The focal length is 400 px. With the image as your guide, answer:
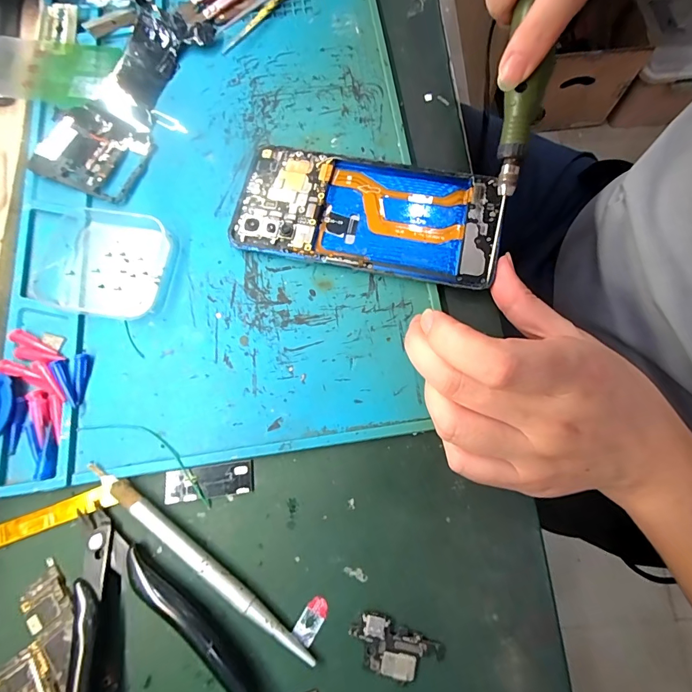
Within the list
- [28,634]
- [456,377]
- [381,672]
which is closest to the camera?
[456,377]

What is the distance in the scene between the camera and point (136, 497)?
21.7 cm

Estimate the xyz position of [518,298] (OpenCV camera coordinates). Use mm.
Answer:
(95, -26, 207)

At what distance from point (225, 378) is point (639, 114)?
1.30 metres

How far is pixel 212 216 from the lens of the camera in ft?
0.83

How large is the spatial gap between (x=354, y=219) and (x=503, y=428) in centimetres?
14.6

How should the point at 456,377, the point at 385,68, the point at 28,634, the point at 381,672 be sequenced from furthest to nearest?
the point at 385,68 > the point at 28,634 > the point at 381,672 > the point at 456,377

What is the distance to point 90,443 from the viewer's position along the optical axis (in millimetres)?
230

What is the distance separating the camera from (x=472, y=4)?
3.321 ft

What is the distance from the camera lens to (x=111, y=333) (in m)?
0.24

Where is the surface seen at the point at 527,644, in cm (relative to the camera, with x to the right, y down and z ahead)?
(8.5, 13.7, 18.9)

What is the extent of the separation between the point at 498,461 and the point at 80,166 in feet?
1.00

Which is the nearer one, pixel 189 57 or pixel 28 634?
pixel 28 634

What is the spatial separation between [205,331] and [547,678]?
0.784 ft

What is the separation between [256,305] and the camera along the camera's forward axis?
9.36 inches

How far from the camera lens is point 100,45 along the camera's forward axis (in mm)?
284

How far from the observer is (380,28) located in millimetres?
270

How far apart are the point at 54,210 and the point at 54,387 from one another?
115 mm

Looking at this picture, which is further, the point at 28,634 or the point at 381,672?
the point at 28,634

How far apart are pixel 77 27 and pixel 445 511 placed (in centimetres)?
41.2

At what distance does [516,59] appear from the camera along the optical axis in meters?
0.17

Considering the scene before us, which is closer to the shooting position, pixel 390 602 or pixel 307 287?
pixel 390 602

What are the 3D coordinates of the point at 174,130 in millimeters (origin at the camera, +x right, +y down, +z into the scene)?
(-115, -147, 268)
